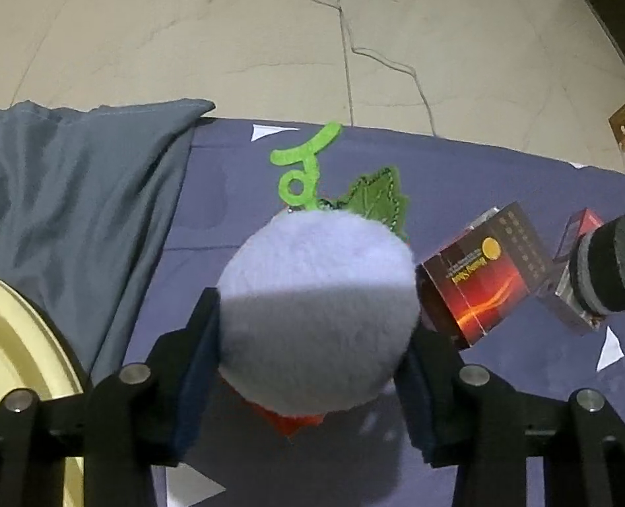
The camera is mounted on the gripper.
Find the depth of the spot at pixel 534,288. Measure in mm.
Around 218 millimeters
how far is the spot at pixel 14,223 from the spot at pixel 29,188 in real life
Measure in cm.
Around 2.5 centimeters
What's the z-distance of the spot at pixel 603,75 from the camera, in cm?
Around 124.1 centimeters
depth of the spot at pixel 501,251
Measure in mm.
Around 220 millimeters
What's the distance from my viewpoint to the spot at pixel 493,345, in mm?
Around 252 millimeters
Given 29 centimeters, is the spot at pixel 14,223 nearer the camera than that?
Yes
